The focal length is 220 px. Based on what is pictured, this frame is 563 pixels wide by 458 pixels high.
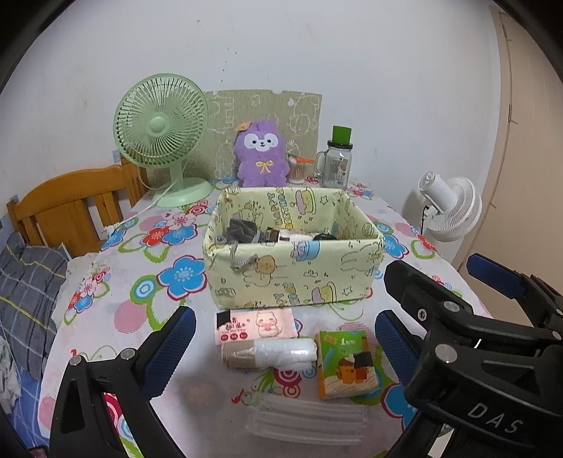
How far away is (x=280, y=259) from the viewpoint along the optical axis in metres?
0.207

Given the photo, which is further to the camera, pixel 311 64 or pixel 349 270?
pixel 311 64

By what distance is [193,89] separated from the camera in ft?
1.073

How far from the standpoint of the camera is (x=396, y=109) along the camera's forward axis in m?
0.587

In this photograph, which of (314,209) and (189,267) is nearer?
(189,267)

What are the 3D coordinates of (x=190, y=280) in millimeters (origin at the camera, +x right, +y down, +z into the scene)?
(-135, 49, 291)

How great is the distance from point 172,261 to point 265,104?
1.670 ft

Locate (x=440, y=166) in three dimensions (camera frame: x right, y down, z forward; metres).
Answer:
(0.712, -0.364, 0.748)

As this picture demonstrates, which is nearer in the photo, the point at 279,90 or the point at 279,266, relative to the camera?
the point at 279,266

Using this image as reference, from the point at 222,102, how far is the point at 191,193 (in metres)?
0.288

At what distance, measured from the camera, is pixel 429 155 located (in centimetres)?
71.1

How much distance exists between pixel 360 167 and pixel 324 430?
2.507 ft

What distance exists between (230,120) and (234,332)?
0.578 meters

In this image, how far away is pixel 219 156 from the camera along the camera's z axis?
1.985ft

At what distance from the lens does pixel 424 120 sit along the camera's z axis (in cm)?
61.7

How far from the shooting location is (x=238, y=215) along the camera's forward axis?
0.337 metres

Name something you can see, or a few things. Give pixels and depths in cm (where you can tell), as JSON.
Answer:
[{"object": "grey cloth", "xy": [243, 231], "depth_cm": 26.6}, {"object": "white plastic roll", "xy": [269, 352], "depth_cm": 19.8}, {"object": "green-orange tissue pack", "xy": [348, 365], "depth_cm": 17.6}, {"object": "pink wipes pack", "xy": [257, 326], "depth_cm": 22.9}, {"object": "clear mask packet", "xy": [306, 418]}, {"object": "yellow-green fabric box", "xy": [292, 278], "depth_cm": 22.8}]

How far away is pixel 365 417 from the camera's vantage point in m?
0.141
